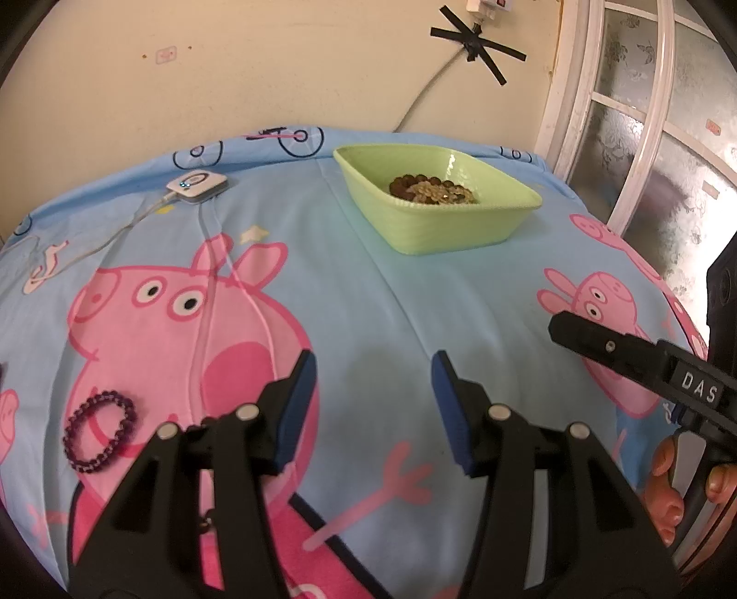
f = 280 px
**Question:** Answer this for the image: the light green bowl at pixel (461,230) closer to the camera than point (307,439)? Answer yes or no.
**Answer:** No

**Question:** Answer this for the image: point (357,165) closer to the camera than point (408,66)? Answer yes or no.
**Answer:** Yes

**Question:** Answer this for the image: point (400,311) closer to the camera than point (428,127)? Answer yes or no.
**Answer:** Yes

**Question:** Answer this for the image: point (511,266) closer to the camera than point (480,184)? Answer yes or no.
**Answer:** Yes

**Question:** Based on this photo, what's the distance between the light green bowl at pixel (461,230) and point (408,66)?
**Answer:** ~13.9 in

**Question:** Point (307,439) and point (428,127): distance?
**Answer:** ~20.1 in

**Question:** Using depth, how far is point (400,311) from point (511,266)?
**Answer:** ~4.8 in

